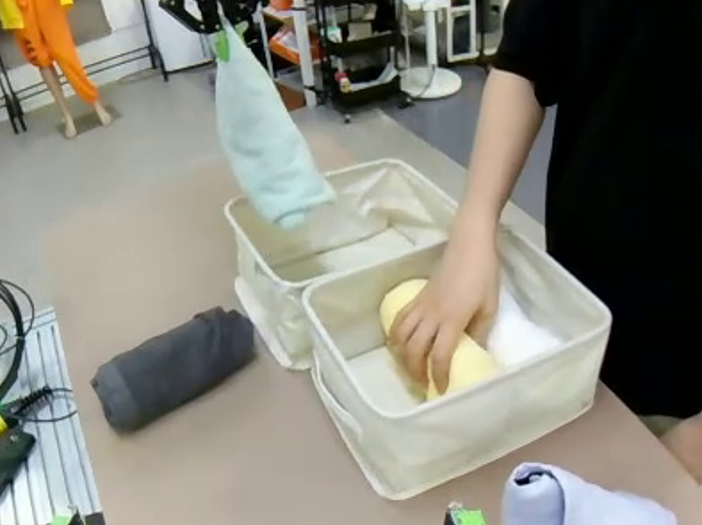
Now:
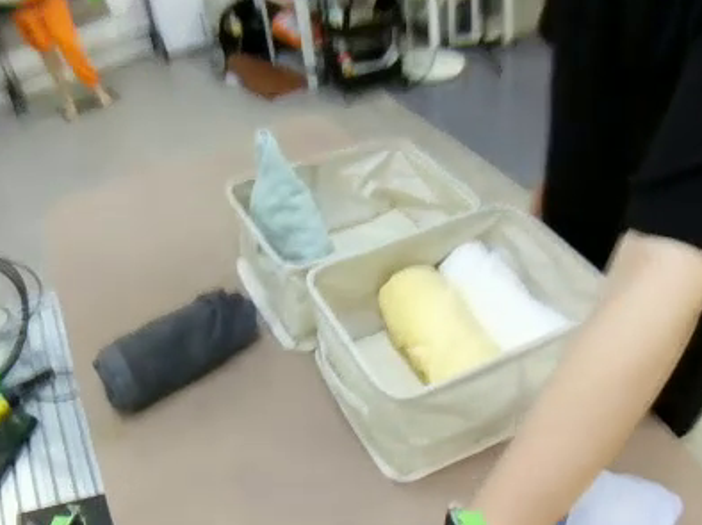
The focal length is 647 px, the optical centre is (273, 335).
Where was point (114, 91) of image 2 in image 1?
[114, 109]
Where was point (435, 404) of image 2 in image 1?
[428, 423]
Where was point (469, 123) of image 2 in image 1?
[467, 140]
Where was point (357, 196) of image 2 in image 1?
[354, 215]
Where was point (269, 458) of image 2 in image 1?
[265, 477]
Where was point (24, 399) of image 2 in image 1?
[22, 418]
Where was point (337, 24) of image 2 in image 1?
[336, 41]
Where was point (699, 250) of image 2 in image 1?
moved
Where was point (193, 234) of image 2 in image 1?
[190, 253]
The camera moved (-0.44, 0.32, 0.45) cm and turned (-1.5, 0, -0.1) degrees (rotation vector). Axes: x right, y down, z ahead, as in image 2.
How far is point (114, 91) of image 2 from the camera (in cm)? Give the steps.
Same point in image 1: (114, 109)
Lens distortion: too large to triangulate
Depth by eye ≈ 383.5 cm
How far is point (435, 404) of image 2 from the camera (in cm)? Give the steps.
Same point in image 1: (428, 423)
Lens distortion: small
Corrected for the turn = (428, 423) rotated by (1.5, 0, 0.1) degrees = (427, 406)
Parallax in x = 427 - 435 = -8 px, too small to triangulate
Depth by eye ≈ 57.2 cm
